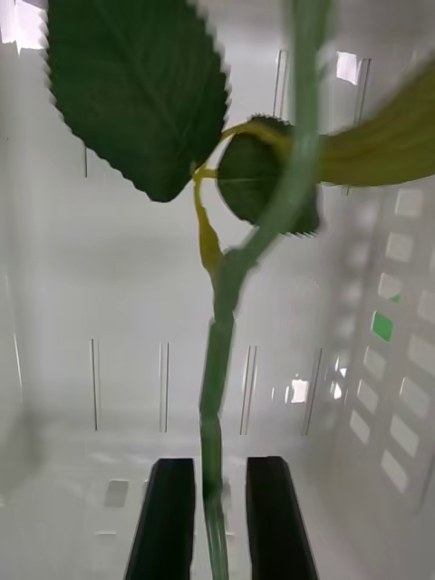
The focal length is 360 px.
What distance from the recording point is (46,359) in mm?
240

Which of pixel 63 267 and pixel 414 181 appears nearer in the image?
pixel 414 181

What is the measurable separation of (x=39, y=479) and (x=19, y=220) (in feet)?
0.598

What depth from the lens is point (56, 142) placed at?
20.1 cm

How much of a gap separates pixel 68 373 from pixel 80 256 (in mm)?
84

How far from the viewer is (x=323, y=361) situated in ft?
0.813

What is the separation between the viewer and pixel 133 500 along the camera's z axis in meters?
0.244

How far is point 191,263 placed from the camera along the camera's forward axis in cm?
22.2

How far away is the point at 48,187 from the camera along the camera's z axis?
208 mm

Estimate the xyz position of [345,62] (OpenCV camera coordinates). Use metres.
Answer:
(0.074, -0.127, 0.196)

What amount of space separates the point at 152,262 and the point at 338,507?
20.8 cm

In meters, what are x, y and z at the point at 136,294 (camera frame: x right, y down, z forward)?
(-0.049, 0.002, 0.228)

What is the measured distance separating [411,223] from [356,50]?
0.100 meters

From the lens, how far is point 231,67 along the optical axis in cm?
19.5

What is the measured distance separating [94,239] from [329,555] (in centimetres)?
24.2

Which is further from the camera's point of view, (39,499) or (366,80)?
(39,499)

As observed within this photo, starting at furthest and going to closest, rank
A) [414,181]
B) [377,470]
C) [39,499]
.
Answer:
[39,499]
[377,470]
[414,181]

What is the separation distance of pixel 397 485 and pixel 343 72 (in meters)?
0.236

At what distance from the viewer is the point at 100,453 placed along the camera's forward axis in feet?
0.858

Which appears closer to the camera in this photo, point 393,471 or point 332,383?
point 393,471

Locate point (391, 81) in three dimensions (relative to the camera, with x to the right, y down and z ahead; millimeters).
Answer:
(101, -119, 199)

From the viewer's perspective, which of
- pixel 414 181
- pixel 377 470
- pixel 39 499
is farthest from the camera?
pixel 39 499

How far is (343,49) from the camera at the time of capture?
19.4 centimetres
